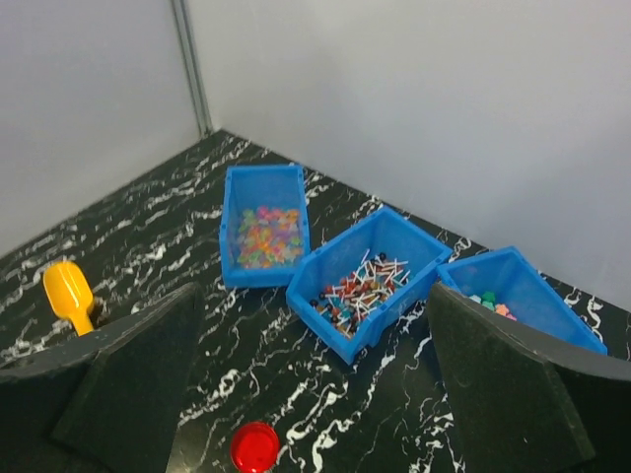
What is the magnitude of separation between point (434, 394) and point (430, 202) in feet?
1.305

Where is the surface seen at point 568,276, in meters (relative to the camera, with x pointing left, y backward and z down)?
(-0.479, -0.735, 0.069)

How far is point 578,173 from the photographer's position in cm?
61.2

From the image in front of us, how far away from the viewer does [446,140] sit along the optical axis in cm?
71.1

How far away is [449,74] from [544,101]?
153 millimetres

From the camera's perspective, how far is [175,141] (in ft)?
3.455

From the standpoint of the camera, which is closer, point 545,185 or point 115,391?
point 115,391

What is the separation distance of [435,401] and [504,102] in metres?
0.480

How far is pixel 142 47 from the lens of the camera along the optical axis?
2.819 feet

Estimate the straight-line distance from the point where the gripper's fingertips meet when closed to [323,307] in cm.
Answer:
53.9

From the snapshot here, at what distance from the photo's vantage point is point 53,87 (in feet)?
2.470

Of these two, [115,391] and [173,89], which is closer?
[115,391]

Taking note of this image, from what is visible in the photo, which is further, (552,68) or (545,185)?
(545,185)

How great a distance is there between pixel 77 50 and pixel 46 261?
1.383ft

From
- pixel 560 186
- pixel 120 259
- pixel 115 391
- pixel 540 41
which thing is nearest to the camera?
pixel 115 391

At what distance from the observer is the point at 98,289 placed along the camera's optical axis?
70.3 centimetres

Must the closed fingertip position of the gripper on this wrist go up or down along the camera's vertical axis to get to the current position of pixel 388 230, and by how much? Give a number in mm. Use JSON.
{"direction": "up", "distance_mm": 39}

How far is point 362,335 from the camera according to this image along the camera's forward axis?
21.80 inches

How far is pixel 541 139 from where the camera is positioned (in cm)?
61.3

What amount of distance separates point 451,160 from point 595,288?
36.2 cm

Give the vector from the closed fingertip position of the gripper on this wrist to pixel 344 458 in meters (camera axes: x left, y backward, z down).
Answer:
(-0.036, -0.373, 0.278)

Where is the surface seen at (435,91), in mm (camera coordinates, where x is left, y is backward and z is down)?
(-201, -667, -260)

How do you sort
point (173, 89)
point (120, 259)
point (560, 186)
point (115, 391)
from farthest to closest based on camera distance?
point (173, 89) > point (120, 259) > point (560, 186) > point (115, 391)

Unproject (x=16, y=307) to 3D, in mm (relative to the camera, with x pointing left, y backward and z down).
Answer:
(534, -672, 118)

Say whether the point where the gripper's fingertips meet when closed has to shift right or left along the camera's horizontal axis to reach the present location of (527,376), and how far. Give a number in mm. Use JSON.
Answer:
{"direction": "right", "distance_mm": 44}

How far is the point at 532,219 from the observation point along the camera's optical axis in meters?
0.706

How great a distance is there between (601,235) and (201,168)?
0.852 m
